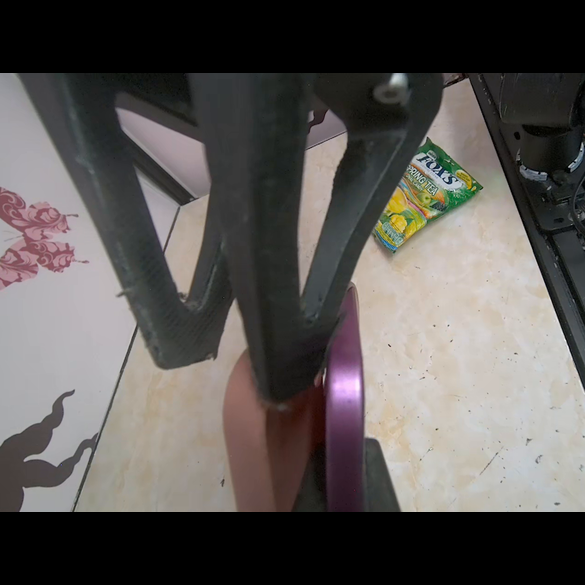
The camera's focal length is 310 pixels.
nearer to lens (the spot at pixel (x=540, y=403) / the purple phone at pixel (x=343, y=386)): The purple phone at pixel (x=343, y=386).
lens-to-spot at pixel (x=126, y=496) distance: 19.7 inches.
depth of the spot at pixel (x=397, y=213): 16.1 inches.
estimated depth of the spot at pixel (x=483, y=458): 10.5 inches.
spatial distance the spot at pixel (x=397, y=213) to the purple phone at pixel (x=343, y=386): 15.5 inches.
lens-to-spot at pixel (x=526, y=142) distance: 12.4 inches.
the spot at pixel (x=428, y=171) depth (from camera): 16.2 inches.
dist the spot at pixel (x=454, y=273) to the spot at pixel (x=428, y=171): 5.9 inches.
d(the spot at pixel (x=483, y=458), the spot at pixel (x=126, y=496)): 19.3 inches.
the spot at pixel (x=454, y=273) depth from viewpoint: 14.0 inches.
